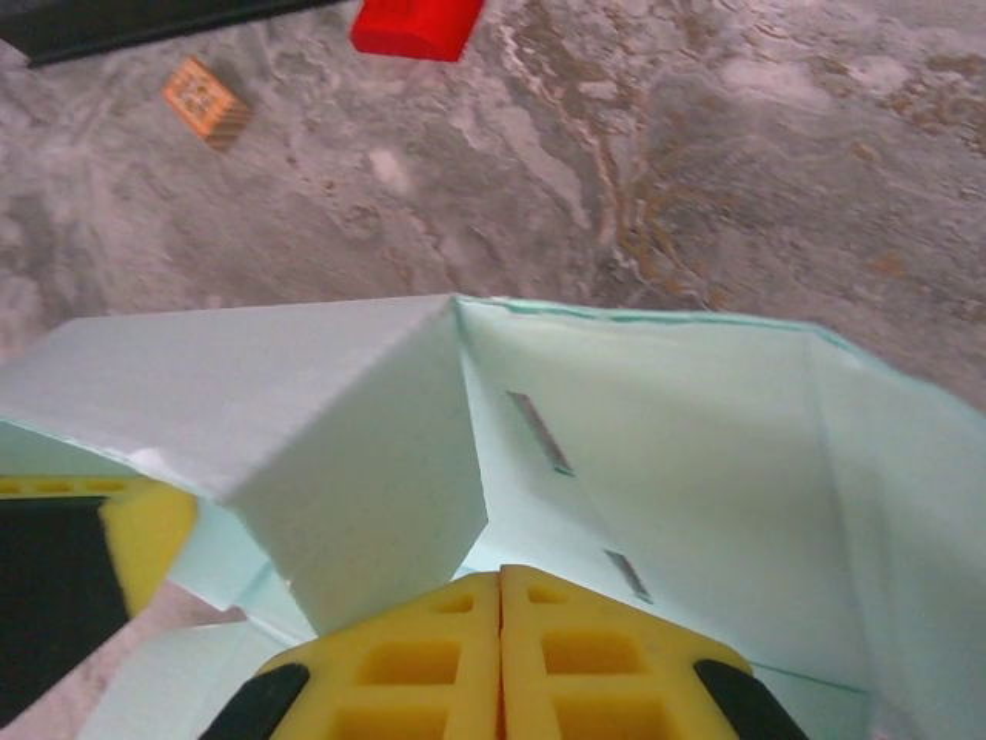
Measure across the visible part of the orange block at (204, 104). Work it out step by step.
True size ≈ 3.0 cm
Edge pixels: (186, 124), (224, 85)
Size in the image = √((224 − 186)² + (124 − 85)²) = 54 px
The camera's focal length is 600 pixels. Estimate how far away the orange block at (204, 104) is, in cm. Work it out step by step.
Depth = focal length × true size ÷ size in the image = 600 × 3.0 ÷ 54 = 33.3 cm
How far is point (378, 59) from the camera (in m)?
0.29
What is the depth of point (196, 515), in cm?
18.9
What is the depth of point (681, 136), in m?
0.21
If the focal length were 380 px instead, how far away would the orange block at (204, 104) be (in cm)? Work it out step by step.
Depth = focal length × true size ÷ size in the image = 380 × 3.0 ÷ 54 = 21.1 cm
